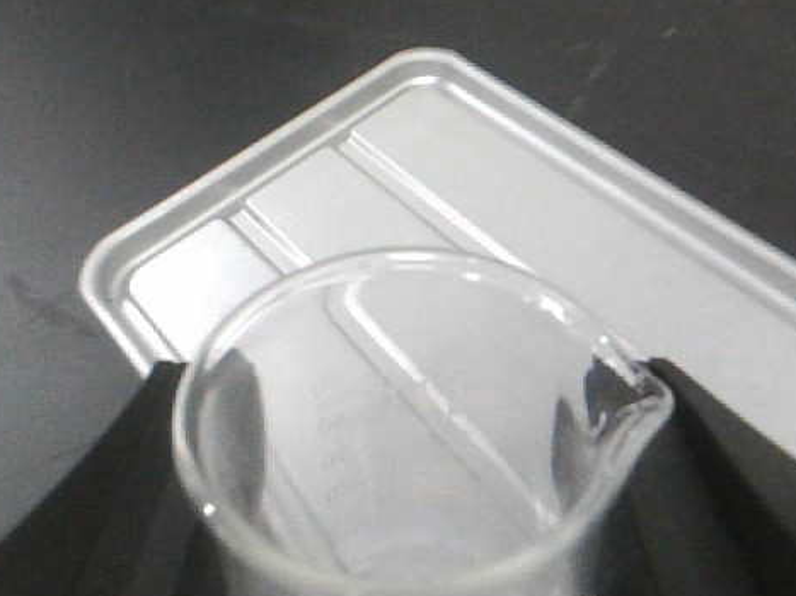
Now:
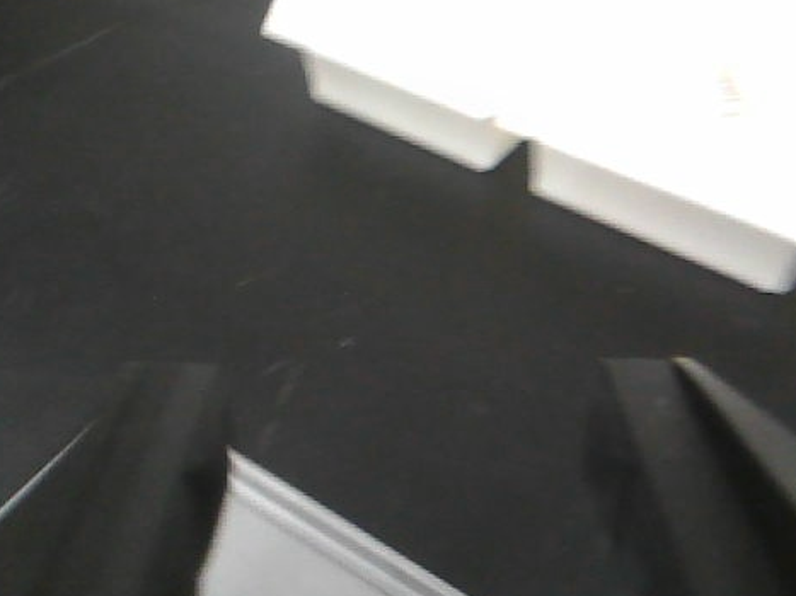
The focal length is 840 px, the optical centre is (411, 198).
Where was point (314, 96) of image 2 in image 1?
out of view
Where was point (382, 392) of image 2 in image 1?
[717, 83]
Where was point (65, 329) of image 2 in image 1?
out of view
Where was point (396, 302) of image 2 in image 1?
out of view
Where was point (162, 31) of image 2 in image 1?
out of view
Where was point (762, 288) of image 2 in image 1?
out of view
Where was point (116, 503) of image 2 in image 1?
on the gripper
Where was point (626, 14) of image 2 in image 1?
out of view
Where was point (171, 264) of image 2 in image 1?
out of view
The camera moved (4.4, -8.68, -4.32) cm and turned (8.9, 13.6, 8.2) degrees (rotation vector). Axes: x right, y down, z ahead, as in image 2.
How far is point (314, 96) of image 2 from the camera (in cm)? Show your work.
Match in image 1: out of view, so can't triangulate
Estimated depth ≈ 55.1 cm
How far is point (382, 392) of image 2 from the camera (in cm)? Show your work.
Match in image 1: (717, 83)
Lens distortion: small
Without the rotation = (717, 83) rotated by (-8.9, -13.6, -8.2) degrees = (495, 191)
Shift in y = 191 - 392 = -201 px
Pixels from centre = 191 - 198 = -7 px
Depth = (focal length × move down - pixels from centre × move ahead) / shift = (840 × (-8.68) - (-7) × (-4.32)) / (-201) = (-7291.2 - 30.24) / (-201) = -7321.44 / (-201) = 36.4 cm
